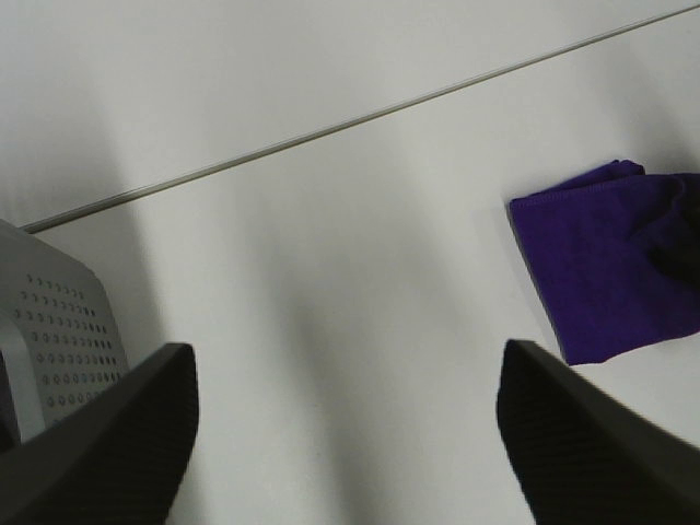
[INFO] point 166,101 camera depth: 0.427 meters.
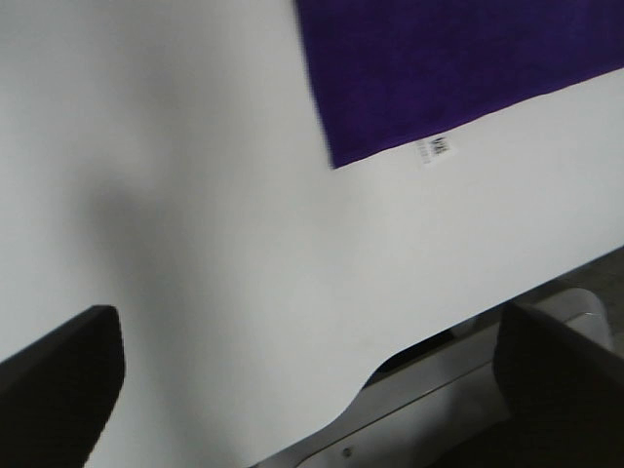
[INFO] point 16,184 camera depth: 0.229 meters.
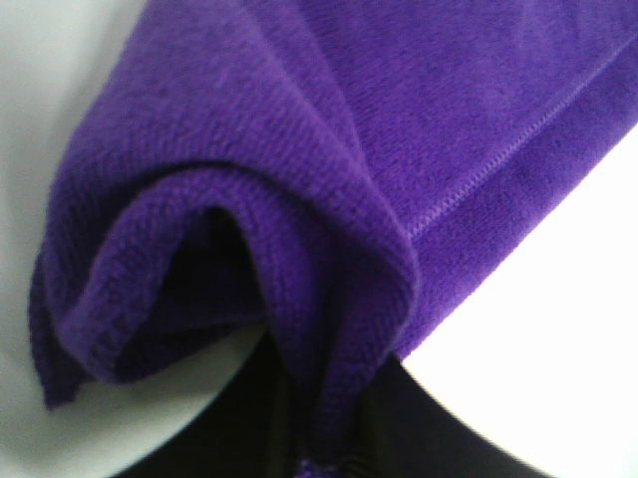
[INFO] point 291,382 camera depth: 0.088 meters.
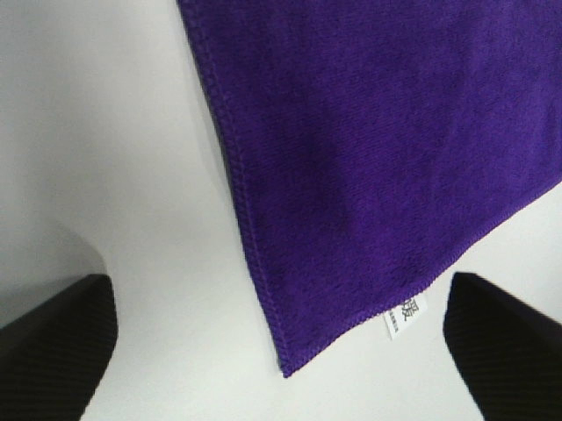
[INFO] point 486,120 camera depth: 0.213 meters.
